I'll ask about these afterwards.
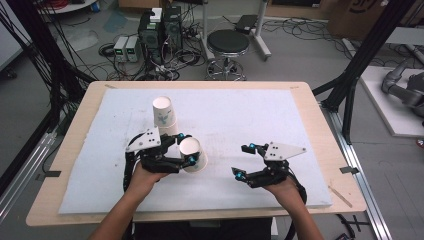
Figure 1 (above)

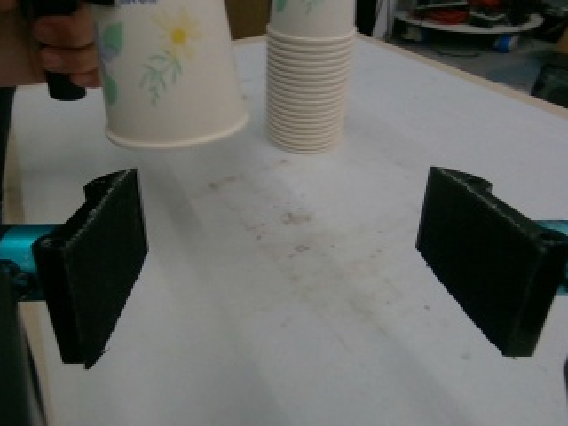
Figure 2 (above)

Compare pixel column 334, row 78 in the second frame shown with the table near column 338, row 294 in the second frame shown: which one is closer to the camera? table near column 338, row 294 in the second frame shown
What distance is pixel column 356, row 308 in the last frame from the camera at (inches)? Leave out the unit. 8.8
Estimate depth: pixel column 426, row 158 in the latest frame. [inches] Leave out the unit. 13.7
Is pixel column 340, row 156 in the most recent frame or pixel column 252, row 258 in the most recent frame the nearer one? pixel column 252, row 258 in the most recent frame
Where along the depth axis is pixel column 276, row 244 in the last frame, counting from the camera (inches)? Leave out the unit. 10.3
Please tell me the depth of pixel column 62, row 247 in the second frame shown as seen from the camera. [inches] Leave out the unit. 2.7
